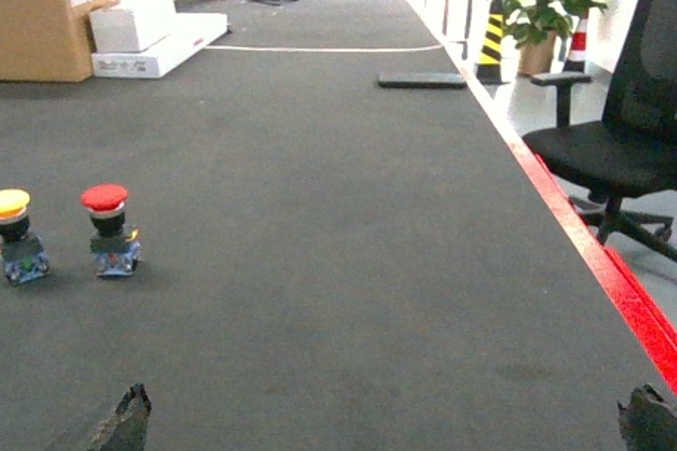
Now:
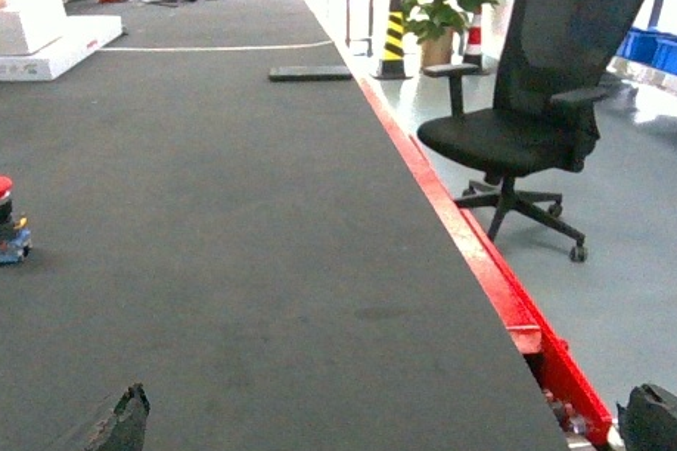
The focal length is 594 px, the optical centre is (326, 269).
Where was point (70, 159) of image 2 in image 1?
[177, 164]
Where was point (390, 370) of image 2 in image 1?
[542, 448]
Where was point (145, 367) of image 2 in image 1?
[261, 415]
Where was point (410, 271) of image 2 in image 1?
[554, 321]
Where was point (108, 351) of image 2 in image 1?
[221, 391]
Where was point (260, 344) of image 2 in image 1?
[388, 398]
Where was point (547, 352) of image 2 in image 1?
out of view
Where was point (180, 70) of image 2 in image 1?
[286, 71]
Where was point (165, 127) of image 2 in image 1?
[273, 133]
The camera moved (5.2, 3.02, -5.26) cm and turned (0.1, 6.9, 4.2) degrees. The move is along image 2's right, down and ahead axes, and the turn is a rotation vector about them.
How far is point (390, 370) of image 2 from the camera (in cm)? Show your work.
In image 1: (542, 448)
Lens distortion: small
Corrected for the turn = (542, 448) rotated by (-0.1, -6.9, -4.2) degrees = (476, 429)
Disparity in x = 476 - 390 = 86 px
Pixels from centre = 476 - 326 = 150 px
Depth = (focal length × move right - pixels from centre × move ahead) / disparity = (594 × 5.2 - 150 × (-5.26)) / 86 = (3088.8 - (-789)) / 86 = 3877.8 / 86 = 45.1 cm
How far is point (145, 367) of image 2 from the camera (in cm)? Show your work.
In image 1: (261, 415)
Lens distortion: small
Corrected for the turn = (261, 415) rotated by (-0.1, -6.9, -4.2) degrees = (199, 426)
Disparity in y = 426 - 367 = 59 px
Pixels from centre = 426 - 269 = 157 px
Depth = (focal length × move down - pixels from centre × move ahead) / disparity = (594 × 3.02 - 157 × (-5.26)) / 59 = (1793.88 - (-825.82)) / 59 = 2619.7 / 59 = 44.4 cm
